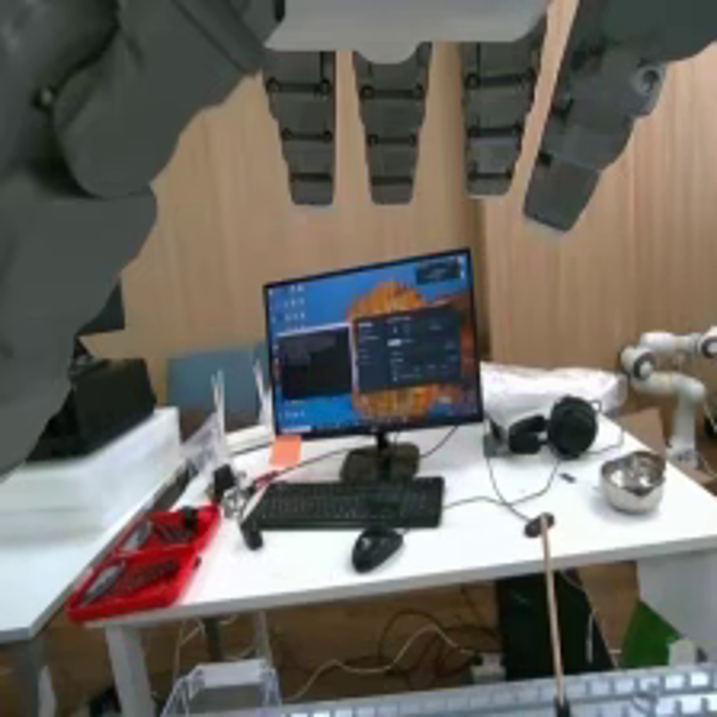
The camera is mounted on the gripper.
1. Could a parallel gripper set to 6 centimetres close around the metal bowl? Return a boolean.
false
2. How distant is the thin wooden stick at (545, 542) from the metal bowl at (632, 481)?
56.0 centimetres
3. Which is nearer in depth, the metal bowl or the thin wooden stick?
the thin wooden stick
